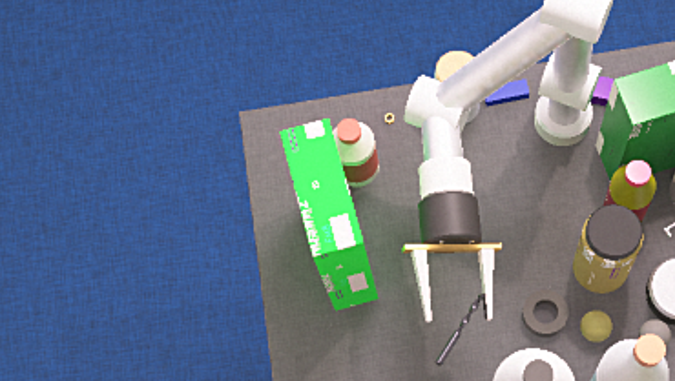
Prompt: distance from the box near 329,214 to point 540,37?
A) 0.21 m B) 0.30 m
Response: B) 0.30 m

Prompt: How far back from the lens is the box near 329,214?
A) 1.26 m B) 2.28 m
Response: A) 1.26 m

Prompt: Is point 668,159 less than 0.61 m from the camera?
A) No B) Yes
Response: A) No

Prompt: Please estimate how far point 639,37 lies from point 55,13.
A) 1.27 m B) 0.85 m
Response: A) 1.27 m

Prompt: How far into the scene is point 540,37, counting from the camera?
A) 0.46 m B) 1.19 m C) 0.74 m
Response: B) 1.19 m

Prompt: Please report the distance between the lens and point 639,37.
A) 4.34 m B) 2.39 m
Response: B) 2.39 m

